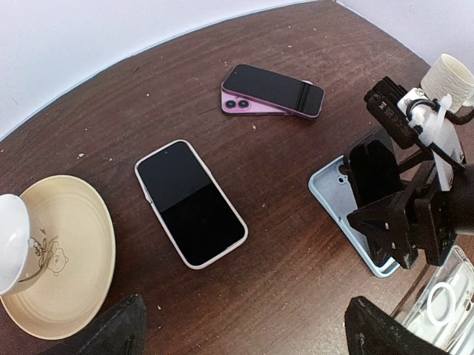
Prompt: Quick one: gripper-relative move to the purple phone near (232, 105), all three components?
Response: 1.9 centimetres left, 5.0 centimetres up and 28.9 centimetres forward to get there.

Prompt: Checking alignment with the cream plate near (69, 217): does the arm go left or right?
Response: Looks like left.

Prompt: In this picture, how far from the camera is the cream plate near (69, 217)?
Response: I'd say 25.9 centimetres.

